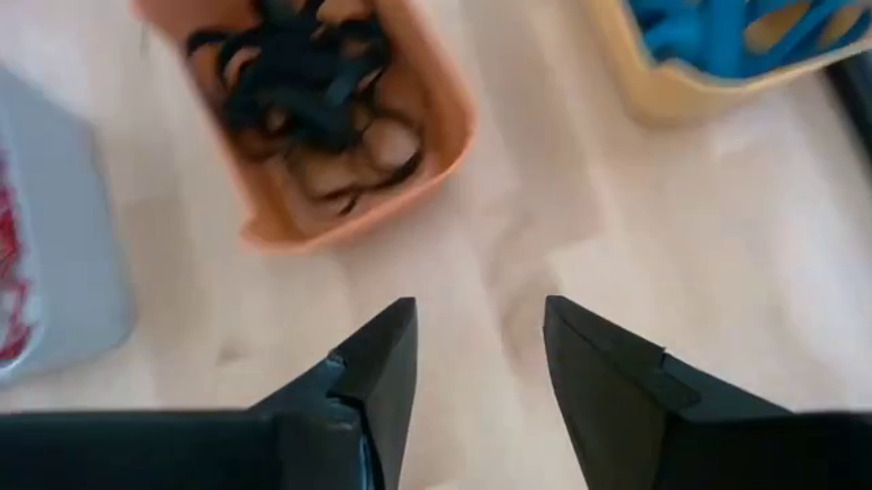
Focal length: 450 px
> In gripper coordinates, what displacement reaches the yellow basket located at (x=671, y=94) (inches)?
5.4 inches to the right / 1.8 inches up / 7.7 inches forward
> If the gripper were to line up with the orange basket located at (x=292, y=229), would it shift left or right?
Left
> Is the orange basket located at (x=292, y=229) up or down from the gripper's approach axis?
Down
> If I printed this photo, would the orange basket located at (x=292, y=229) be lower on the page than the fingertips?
No
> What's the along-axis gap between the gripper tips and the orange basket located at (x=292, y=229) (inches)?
Roughly 7.6 inches
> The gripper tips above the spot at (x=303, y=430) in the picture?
Yes
